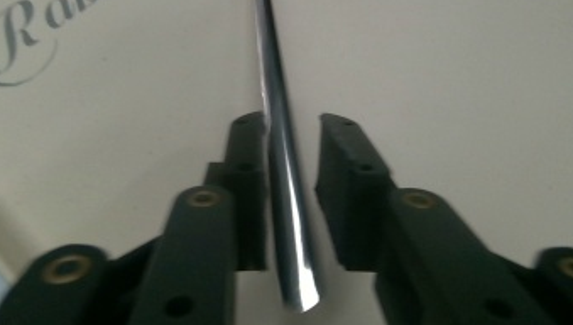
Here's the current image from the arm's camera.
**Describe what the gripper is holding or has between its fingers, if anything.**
A thin, shiny metal object that looks like a rod or handle is between its fingers.

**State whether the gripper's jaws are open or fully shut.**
Partly open

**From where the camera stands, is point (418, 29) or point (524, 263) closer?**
It's point (524, 263).

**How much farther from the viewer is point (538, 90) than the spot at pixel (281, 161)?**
3.3 centimetres, approximately.

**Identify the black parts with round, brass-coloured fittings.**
They are the two fingers of a gripper.

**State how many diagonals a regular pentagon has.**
A regular pentagon has five diagonals.

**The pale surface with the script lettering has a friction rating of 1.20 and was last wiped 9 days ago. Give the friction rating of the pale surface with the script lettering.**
Its friction rating is 1.20.

